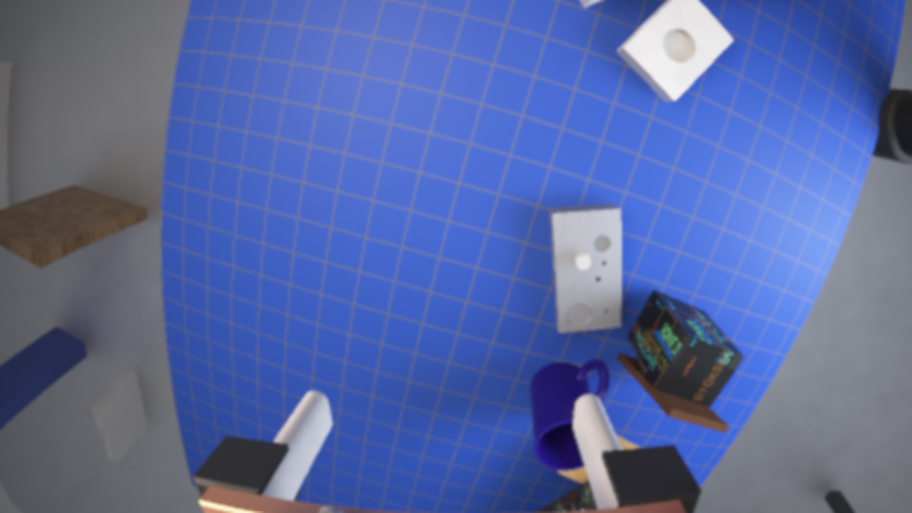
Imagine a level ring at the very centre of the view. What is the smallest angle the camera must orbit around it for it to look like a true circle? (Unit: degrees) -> 19 degrees.
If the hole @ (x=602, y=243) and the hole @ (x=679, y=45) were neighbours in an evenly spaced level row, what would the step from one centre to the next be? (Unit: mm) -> 192mm.
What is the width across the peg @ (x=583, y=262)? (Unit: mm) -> 13mm.
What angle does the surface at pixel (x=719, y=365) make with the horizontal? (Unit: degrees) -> 0 degrees.
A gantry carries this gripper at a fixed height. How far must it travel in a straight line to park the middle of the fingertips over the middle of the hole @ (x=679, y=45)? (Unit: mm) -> 220mm.
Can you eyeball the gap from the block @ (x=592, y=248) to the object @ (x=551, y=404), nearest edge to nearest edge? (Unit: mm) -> 30mm.
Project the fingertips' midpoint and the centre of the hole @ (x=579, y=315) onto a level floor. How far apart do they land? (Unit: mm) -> 136mm.
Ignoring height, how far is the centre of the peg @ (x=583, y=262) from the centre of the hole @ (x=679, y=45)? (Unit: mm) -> 212mm.
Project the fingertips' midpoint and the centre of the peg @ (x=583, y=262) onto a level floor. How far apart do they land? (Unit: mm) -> 98mm.
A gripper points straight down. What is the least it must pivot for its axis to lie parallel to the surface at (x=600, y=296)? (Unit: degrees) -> 89 degrees.
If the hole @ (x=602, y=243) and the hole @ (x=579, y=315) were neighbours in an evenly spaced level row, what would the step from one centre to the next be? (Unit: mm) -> 73mm.
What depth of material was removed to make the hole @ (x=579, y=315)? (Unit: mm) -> 5mm.
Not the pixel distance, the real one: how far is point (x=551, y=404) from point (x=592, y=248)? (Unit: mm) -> 150mm.
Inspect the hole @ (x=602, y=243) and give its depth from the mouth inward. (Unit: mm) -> 6mm.
